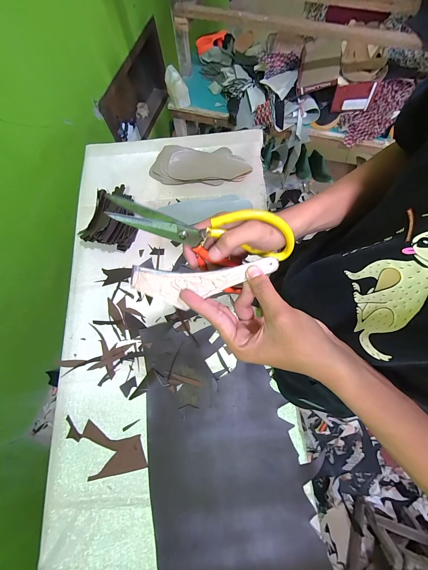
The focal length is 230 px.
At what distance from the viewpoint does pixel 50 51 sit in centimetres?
113.4

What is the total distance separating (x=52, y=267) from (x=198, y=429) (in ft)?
3.520

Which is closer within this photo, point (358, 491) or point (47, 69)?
point (358, 491)

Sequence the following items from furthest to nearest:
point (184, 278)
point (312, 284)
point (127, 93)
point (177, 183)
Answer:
point (127, 93) → point (177, 183) → point (312, 284) → point (184, 278)

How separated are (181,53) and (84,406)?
1.345 m

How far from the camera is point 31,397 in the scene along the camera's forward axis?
118.2 centimetres

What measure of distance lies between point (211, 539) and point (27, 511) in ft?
2.531

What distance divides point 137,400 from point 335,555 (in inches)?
47.62

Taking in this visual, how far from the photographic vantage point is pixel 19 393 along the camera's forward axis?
1.134 metres

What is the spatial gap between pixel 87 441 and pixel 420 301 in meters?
0.696

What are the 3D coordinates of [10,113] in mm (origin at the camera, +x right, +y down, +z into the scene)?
(-1110, -937, 1266)

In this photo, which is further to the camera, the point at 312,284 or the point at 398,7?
the point at 398,7

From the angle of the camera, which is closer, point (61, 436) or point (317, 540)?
point (317, 540)

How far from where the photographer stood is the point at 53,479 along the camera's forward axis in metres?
0.534

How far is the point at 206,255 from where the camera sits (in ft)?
0.956

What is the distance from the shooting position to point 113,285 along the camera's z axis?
666 mm

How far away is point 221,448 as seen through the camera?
1.768 feet

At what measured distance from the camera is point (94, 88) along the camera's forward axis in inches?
54.09

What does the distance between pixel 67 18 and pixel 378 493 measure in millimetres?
2545

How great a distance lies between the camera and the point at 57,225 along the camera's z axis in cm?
108.1

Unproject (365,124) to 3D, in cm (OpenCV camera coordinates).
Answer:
(57.8, -61.3, 88.5)

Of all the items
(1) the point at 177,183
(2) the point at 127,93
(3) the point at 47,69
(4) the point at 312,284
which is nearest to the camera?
(4) the point at 312,284

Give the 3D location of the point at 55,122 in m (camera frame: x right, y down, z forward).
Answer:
(-0.962, -0.987, 1.409)
